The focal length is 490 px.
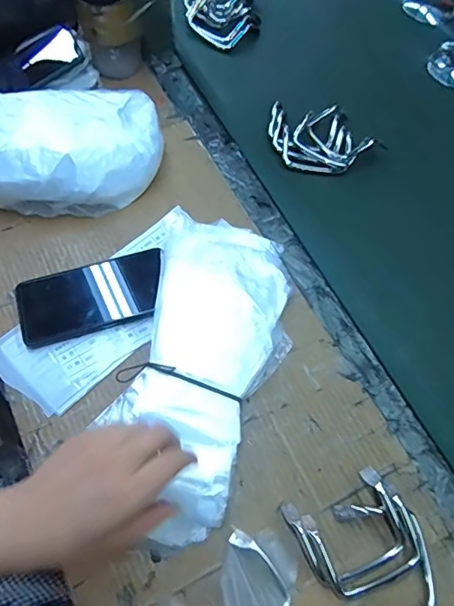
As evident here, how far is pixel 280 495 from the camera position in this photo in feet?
1.464

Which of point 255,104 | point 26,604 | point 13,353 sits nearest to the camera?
point 26,604

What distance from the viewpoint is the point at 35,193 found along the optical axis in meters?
0.540

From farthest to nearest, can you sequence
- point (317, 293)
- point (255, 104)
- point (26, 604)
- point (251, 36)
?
point (251, 36) > point (255, 104) > point (317, 293) > point (26, 604)

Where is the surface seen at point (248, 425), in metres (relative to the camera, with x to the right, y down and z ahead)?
(0.021, 0.120, 0.475)

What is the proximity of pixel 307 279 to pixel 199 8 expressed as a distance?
0.474 meters

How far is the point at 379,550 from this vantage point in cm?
42.3

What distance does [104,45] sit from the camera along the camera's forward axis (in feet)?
2.071

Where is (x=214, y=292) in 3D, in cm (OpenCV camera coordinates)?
(-1.2, -1.1, 50.0)

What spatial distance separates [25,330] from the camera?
1.655 ft

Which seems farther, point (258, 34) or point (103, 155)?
point (258, 34)

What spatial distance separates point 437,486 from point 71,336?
1.270ft

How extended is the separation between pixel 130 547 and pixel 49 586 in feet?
0.354

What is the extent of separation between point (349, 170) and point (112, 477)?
48.3cm

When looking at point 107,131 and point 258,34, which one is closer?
point 107,131

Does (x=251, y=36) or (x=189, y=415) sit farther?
(x=251, y=36)

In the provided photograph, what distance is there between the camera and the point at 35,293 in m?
0.515

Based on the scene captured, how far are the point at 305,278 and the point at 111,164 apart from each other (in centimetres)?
25.5

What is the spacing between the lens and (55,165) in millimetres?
529

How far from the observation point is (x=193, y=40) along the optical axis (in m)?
0.732

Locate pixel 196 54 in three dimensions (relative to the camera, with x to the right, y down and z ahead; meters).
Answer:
(-0.046, -0.367, 0.725)

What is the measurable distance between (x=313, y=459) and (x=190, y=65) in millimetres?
569

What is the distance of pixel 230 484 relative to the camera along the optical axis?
44.6 cm
